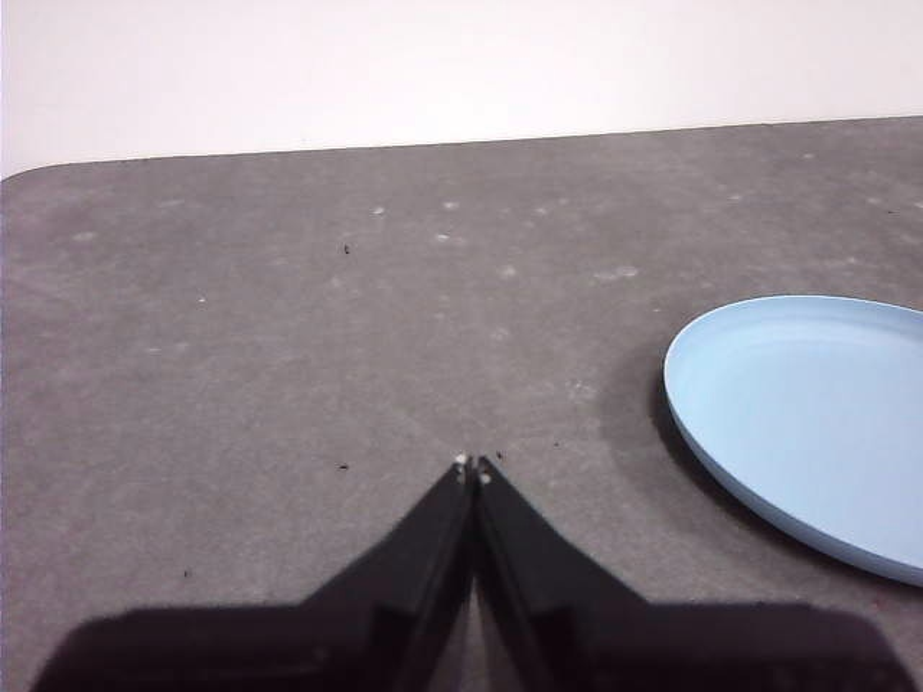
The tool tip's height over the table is 119 mm.
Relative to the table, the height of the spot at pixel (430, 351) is 0 mm.
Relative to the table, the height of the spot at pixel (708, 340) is 19 mm.
